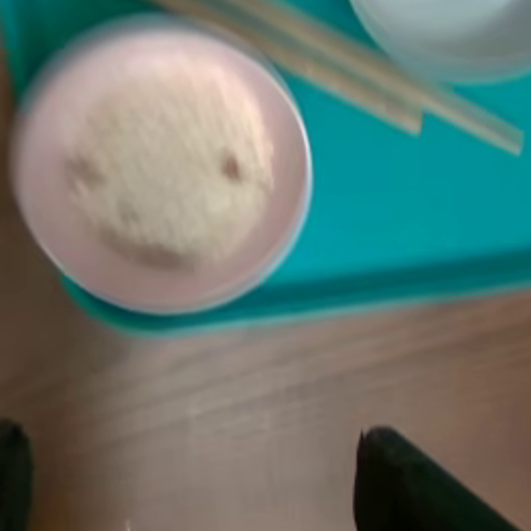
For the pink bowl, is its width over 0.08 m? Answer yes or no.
yes
